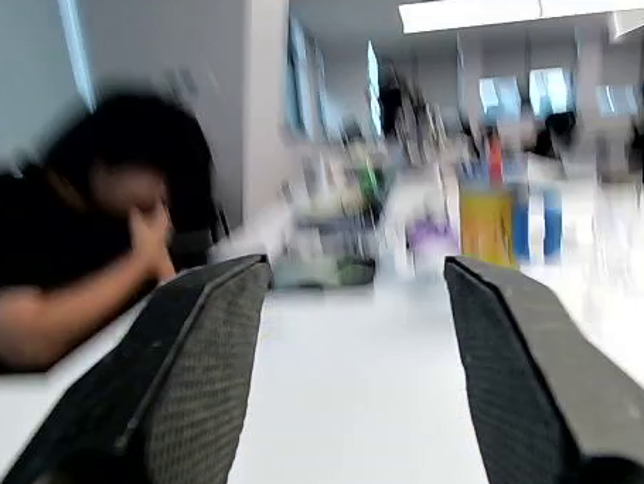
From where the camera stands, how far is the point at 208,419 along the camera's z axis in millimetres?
68

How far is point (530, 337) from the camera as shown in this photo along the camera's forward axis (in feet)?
0.196

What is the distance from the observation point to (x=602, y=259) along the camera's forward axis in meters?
0.668

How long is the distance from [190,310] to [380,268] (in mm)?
693

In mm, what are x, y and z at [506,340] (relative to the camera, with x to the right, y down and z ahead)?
(28, 15, 63)

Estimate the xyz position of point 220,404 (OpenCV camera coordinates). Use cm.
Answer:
(-1.7, 2.7, 7.3)

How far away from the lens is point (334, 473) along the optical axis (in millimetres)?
344

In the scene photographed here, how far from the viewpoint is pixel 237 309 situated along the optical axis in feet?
0.266

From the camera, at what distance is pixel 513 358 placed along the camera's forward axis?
6.1 centimetres

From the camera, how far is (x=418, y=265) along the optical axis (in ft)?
2.215

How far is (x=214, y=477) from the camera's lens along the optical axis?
2.76 inches

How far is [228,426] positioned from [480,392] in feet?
0.146

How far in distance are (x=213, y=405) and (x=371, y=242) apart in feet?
2.956

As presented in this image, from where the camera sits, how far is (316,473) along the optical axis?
34.7cm

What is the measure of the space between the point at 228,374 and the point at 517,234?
493mm

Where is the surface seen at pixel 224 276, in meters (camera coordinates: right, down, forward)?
(-0.017, 0.006, 0.078)

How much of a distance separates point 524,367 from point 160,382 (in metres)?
0.049
